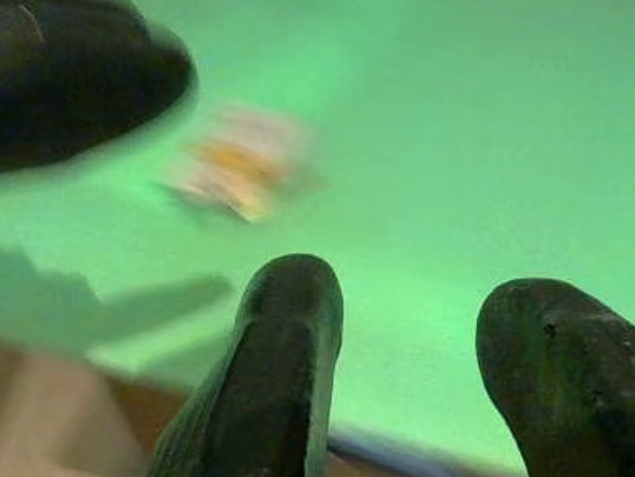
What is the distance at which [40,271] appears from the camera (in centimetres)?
34.9

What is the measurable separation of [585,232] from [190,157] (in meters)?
0.228

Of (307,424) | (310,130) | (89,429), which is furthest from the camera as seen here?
(89,429)

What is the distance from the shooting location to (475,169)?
1.259ft

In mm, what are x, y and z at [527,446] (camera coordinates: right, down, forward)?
(26, 26, 81)

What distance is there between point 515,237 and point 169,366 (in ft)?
0.580

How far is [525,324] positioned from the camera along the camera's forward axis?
84mm

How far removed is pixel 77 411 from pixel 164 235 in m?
0.651

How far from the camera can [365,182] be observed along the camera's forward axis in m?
0.380

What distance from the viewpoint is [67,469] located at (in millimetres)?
878

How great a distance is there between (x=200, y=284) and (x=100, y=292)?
4.8 cm

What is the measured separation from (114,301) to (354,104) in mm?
209

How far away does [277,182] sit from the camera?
385 mm

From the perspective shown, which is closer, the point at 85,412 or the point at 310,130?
the point at 310,130

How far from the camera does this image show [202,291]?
32.5 cm

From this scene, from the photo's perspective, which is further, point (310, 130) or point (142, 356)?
point (310, 130)

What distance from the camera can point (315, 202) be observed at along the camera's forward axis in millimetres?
368

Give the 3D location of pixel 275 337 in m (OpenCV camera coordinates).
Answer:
(-0.004, 0.011, 0.073)

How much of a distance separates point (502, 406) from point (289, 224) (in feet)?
0.887

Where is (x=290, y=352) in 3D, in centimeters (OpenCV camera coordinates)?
(-0.3, 1.2, 7.0)

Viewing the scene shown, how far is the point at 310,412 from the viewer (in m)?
0.064

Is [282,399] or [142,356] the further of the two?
[142,356]

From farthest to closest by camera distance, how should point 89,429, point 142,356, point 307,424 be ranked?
point 89,429, point 142,356, point 307,424
